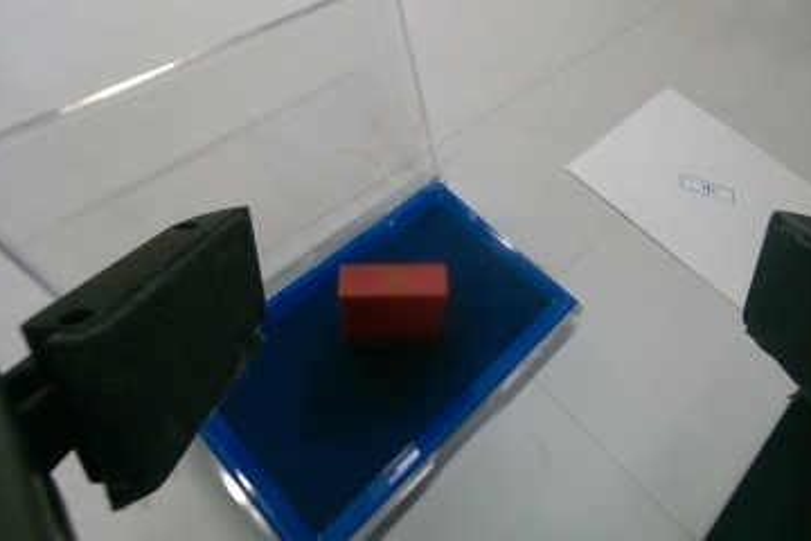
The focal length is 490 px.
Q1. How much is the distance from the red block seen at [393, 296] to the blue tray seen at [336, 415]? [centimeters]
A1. 5.0 cm

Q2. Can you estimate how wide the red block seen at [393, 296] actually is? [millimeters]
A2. 32 mm

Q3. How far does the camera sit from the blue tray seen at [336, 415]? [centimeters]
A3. 16.6 cm

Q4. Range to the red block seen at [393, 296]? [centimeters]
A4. 15.0 cm

